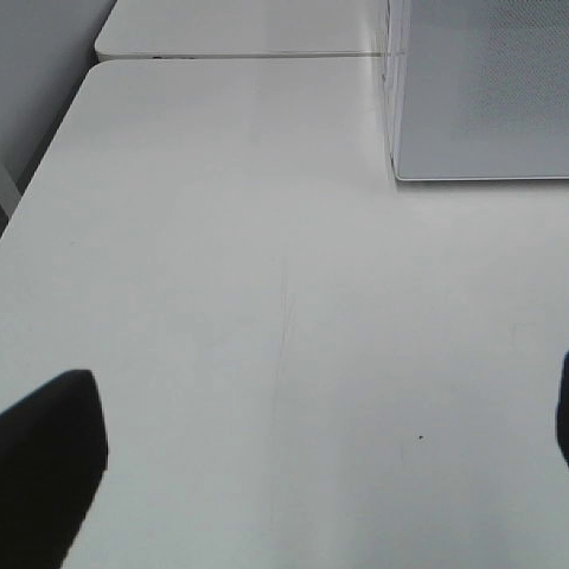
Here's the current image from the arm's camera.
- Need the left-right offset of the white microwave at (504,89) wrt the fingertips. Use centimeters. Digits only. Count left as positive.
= -13.8
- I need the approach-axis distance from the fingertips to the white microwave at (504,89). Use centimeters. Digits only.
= 37.1
